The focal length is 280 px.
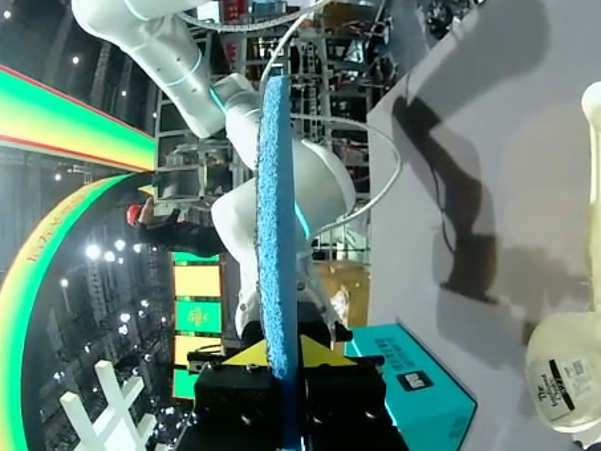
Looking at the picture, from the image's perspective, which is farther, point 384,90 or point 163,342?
point 163,342

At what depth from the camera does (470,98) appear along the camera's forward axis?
350mm

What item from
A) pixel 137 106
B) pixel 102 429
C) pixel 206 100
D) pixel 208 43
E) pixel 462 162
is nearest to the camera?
pixel 462 162

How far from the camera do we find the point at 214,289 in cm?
674.4

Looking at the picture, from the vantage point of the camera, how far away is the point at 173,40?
1.106 feet

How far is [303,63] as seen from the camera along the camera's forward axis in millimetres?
2244

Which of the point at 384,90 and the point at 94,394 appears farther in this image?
the point at 94,394

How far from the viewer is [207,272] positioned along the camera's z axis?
6755 millimetres

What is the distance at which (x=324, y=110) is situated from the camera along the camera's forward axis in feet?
7.178

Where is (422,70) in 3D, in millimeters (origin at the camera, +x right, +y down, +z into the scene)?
(254, -326, 484)

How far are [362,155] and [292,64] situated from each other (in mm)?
1116

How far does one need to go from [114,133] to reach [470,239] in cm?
586.7

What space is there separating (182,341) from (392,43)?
7.546 m

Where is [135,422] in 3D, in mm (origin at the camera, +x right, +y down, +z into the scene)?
(-3788, 4460, 4407)

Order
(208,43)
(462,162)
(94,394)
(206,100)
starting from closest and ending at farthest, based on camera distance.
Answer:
(462,162), (206,100), (208,43), (94,394)

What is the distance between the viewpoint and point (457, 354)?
39.3 cm

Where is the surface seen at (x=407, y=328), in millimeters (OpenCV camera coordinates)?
(257, 244, 606)

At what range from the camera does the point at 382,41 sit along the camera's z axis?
2.316 meters

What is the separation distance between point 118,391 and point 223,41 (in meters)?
5.858

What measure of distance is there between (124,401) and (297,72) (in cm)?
607.0

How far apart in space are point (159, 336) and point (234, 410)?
304.53 inches

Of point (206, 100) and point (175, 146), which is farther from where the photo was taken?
point (175, 146)

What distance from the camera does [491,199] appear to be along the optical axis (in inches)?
13.05
